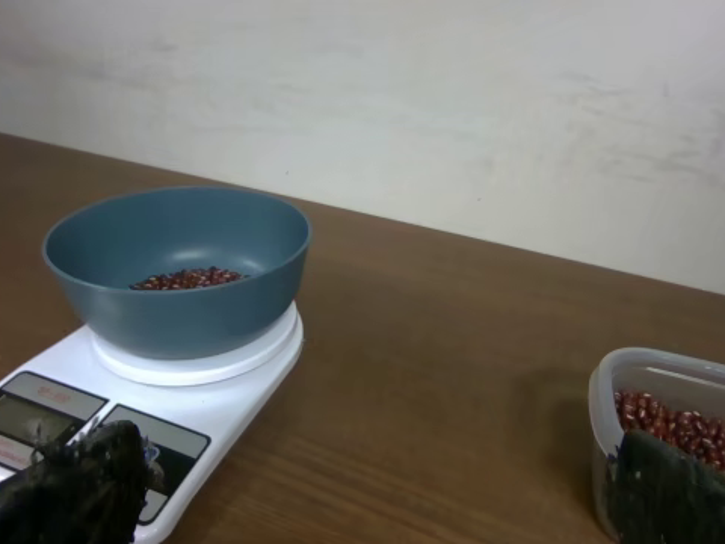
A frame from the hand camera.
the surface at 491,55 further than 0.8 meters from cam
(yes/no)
No

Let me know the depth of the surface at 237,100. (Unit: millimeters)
That's 662 millimeters.

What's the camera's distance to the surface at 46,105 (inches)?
The camera is 30.9 inches from the surface at 46,105.

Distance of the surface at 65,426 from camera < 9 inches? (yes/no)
No

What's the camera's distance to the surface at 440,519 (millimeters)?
277 millimeters or so.

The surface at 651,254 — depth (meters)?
0.557 meters or so.

